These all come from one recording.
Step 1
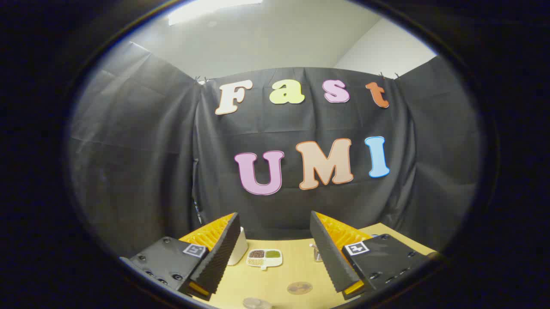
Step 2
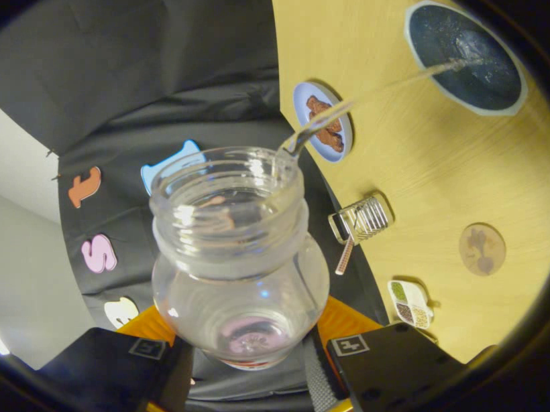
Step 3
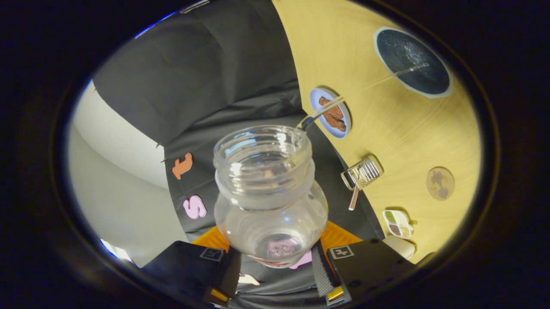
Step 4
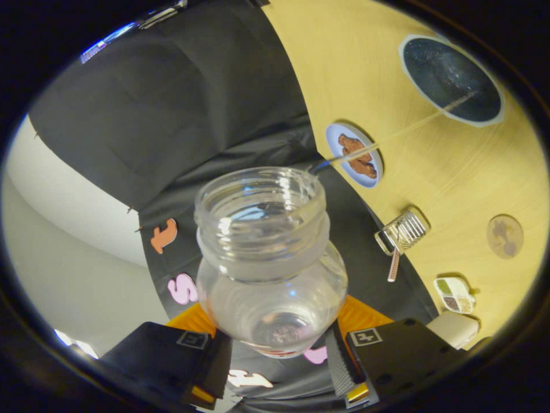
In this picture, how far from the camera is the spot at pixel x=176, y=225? 106.9 cm
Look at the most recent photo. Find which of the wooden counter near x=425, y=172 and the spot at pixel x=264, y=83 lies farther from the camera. The spot at pixel x=264, y=83
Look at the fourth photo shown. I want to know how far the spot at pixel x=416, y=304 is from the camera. 46.2 cm
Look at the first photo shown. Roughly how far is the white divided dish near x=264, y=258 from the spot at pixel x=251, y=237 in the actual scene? 33.9 cm
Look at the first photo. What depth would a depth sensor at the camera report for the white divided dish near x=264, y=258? 44.1 cm
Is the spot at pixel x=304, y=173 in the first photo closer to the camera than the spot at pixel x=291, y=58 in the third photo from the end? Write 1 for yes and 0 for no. 0
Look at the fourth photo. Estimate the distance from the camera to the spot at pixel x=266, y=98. 80.1 cm
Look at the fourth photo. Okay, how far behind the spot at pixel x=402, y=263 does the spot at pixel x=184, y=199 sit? 53.8 cm
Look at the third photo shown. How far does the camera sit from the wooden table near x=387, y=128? 23.3 cm
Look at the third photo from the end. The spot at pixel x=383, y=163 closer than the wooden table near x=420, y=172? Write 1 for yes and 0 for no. 0
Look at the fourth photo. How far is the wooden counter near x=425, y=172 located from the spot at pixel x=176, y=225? 122.0 cm
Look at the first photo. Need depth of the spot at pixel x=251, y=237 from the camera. 74.7 cm
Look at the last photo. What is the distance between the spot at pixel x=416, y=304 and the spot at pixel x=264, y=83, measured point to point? 127.2 cm
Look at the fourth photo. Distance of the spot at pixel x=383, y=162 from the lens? 34.5 cm
